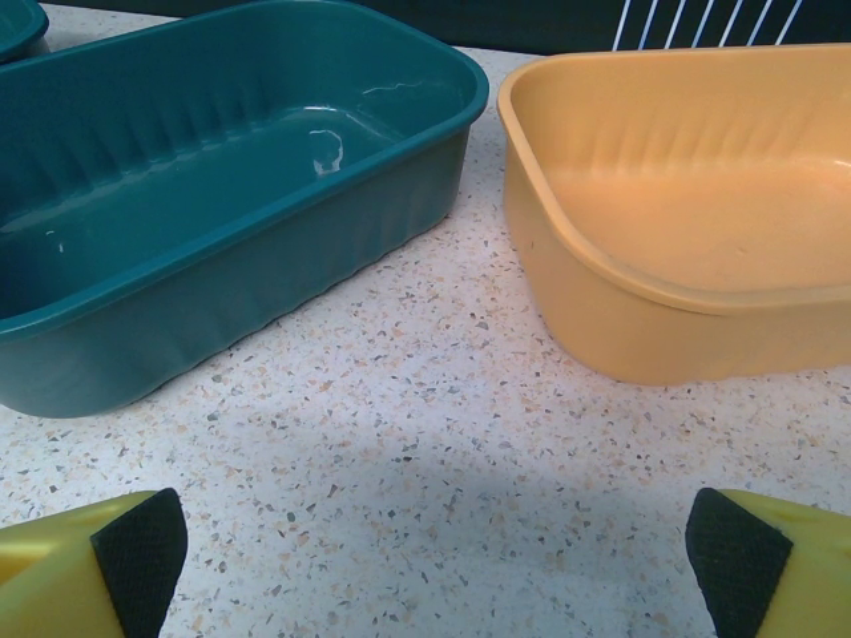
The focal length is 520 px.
- On which side should I place a label so it sits over the orange tray at pixel column 692, row 226, left or right?
- right
- Which way should the gripper drift, left or right, to steer clear of the orange tray at pixel column 692, row 226?
- left
- When adding a border on one side to centre the teal tray at pixel column 226, row 226, which side is left without a border, left or right?
- right
- If this photo were cropped to just its right half, would most of the teal tray at pixel column 226, row 226 survive the crop?
- no
